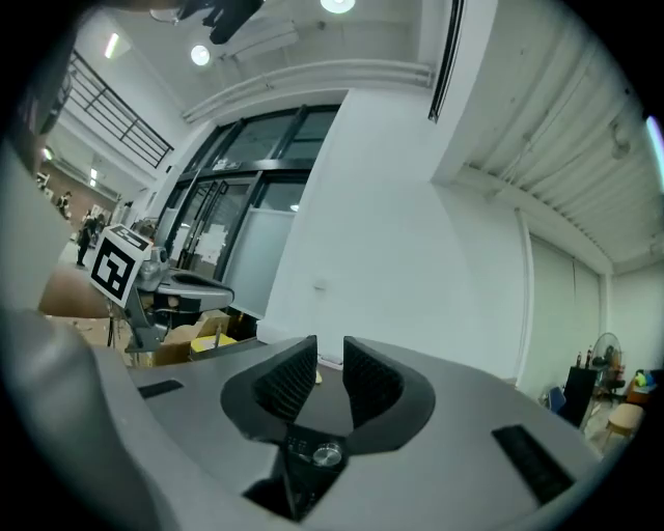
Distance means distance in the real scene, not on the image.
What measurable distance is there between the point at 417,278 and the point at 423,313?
26.0 cm

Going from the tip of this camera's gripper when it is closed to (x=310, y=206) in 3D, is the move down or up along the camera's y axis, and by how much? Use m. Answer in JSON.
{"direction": "up", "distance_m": 0.544}

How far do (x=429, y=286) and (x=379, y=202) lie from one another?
781 millimetres

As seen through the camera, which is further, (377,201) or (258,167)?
(258,167)

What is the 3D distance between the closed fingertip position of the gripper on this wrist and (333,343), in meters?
1.082

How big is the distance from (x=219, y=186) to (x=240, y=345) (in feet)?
8.479

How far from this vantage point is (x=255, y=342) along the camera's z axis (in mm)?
660

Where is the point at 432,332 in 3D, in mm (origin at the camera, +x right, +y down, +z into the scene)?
(720, 503, 958)

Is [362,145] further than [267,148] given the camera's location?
No

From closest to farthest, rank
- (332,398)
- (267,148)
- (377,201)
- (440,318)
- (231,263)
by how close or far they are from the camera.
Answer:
(332,398) < (440,318) < (377,201) < (231,263) < (267,148)

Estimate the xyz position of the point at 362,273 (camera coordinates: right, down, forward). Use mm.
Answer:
(227, 80, 1135)

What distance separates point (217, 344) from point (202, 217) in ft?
7.245

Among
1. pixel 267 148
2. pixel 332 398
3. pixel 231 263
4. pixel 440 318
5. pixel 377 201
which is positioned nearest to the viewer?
pixel 332 398

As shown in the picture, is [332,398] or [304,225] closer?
[332,398]

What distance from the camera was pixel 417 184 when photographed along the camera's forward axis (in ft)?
4.069

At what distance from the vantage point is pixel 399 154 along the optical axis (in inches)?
53.02

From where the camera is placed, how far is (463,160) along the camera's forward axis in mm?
903

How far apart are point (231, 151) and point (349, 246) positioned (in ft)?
10.746

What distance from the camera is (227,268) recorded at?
5.635ft

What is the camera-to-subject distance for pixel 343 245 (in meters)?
1.207

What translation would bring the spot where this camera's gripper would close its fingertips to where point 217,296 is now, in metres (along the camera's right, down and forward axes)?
(-0.145, -0.008, 0.073)

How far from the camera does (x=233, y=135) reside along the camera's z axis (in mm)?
2607

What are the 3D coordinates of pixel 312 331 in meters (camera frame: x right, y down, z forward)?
(-0.139, 0.507, 1.091)

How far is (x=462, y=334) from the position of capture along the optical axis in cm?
91.3

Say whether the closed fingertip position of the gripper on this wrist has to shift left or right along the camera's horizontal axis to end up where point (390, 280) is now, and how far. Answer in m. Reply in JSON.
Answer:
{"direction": "right", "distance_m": 0.434}

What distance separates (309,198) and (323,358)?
1243 mm

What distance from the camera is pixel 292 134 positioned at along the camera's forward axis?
2.222 m
